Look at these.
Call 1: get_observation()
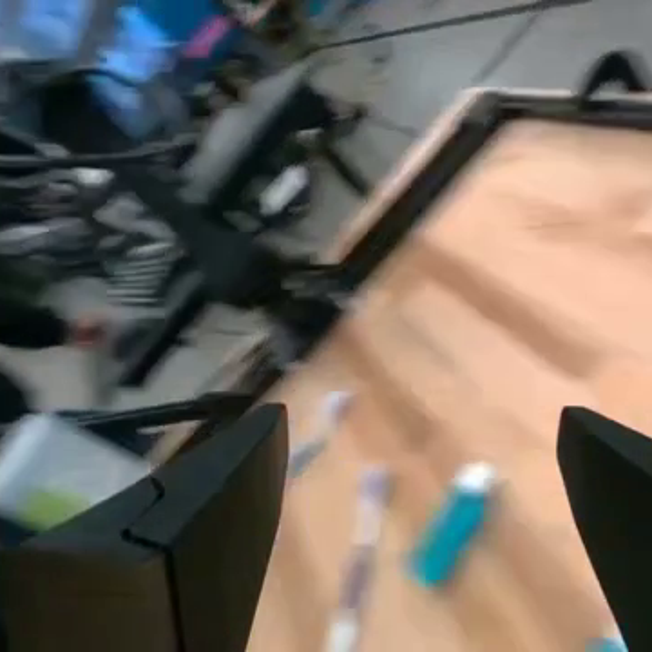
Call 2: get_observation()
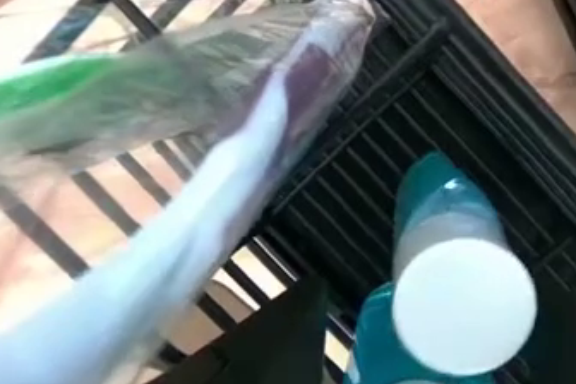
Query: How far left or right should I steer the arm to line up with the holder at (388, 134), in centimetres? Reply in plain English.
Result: To be in line with the holder at (388, 134), the fingertips should slide 0.5 cm left.
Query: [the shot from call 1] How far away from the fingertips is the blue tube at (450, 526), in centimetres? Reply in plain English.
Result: From the fingertips, the distance to the blue tube at (450, 526) comes to 33.4 cm.
